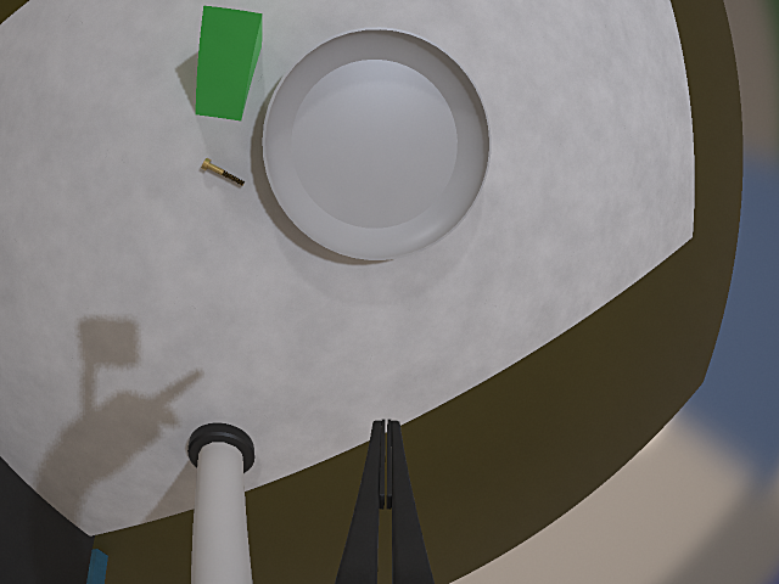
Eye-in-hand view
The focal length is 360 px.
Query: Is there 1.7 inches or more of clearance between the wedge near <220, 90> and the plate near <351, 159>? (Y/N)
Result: N
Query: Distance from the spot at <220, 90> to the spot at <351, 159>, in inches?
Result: 5.6
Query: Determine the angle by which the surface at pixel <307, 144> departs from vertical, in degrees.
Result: 90
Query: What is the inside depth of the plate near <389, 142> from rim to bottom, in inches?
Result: 1.0
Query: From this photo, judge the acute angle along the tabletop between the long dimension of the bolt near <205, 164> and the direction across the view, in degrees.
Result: 33
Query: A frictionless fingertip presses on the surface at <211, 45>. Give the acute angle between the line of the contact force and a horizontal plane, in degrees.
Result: 42
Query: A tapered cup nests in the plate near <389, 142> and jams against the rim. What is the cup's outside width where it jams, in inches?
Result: 8.9
